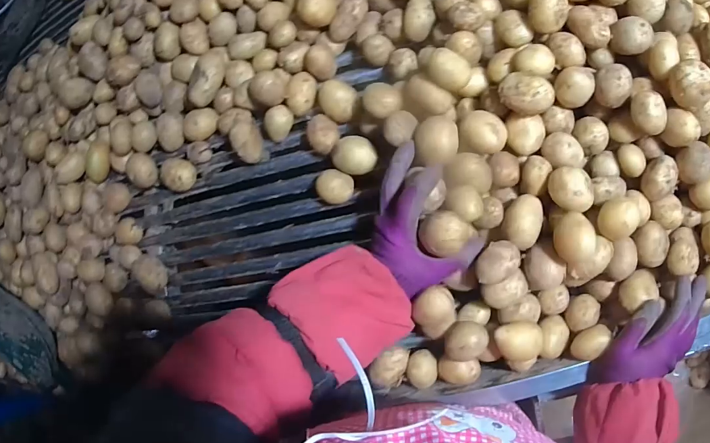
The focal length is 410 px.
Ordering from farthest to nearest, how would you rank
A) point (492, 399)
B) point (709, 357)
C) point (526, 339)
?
point (709, 357) > point (492, 399) > point (526, 339)

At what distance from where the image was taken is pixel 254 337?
13.13 inches

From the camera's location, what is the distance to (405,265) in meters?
0.394

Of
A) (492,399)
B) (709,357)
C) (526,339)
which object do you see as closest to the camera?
(526,339)

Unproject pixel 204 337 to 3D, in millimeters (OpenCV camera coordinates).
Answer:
(-131, 100, 324)

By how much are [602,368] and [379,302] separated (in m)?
0.246

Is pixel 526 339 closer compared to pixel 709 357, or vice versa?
pixel 526 339

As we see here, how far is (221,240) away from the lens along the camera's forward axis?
0.550m

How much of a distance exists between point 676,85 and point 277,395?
0.469 metres

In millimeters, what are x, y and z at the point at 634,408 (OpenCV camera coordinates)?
(260, 191, 294)

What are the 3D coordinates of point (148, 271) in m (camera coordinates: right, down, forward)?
(-0.287, 0.072, 0.506)

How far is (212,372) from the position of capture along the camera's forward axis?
0.300 meters

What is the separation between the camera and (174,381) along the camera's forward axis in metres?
0.297

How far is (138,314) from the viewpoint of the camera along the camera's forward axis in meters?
0.528

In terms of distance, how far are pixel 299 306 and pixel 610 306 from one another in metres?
0.339

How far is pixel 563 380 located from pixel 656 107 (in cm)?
31.0

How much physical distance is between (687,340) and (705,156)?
199 mm

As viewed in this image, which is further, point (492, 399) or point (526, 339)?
point (492, 399)

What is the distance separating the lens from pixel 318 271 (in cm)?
40.6

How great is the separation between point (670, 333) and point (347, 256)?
1.128 ft

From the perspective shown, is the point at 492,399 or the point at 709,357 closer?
the point at 492,399

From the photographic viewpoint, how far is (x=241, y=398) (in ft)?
0.979

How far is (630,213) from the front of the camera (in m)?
0.324
